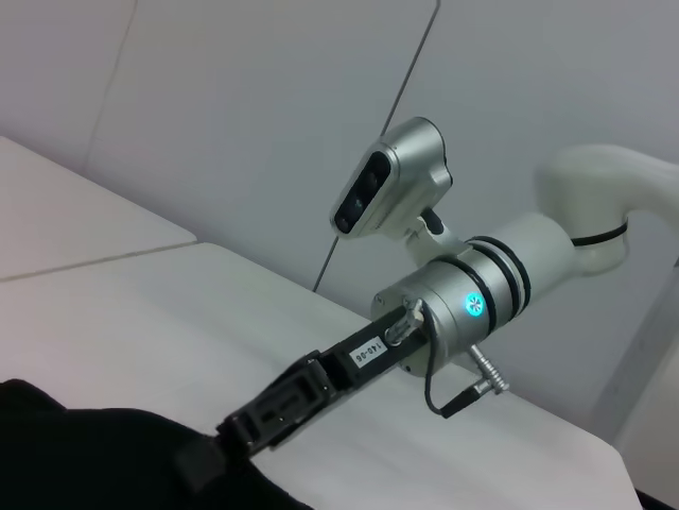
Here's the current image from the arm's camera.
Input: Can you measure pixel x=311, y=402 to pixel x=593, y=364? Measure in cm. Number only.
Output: 56.4
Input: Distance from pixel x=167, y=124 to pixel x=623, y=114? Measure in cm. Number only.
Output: 58.7
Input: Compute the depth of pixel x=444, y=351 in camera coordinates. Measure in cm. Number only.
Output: 39.4
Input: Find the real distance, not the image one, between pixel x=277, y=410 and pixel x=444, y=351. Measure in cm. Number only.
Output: 11.1
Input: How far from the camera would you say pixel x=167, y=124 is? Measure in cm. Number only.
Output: 90.2
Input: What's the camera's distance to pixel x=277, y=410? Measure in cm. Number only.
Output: 34.8
